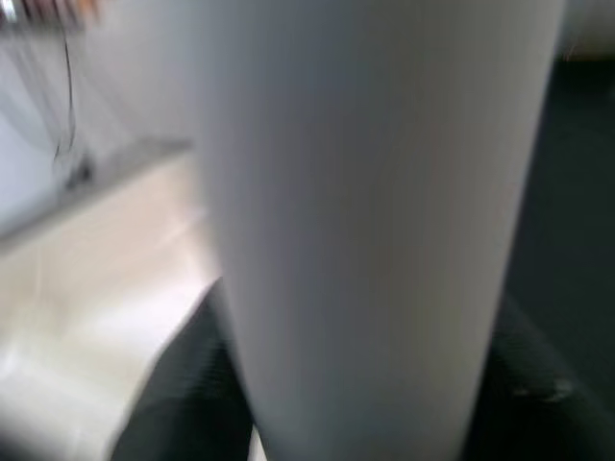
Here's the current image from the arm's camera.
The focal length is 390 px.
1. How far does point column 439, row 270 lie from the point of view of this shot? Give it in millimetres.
50
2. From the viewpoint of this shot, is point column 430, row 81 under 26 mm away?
No
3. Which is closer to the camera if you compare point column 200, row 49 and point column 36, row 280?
point column 200, row 49
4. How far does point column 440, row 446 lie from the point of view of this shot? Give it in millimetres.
60
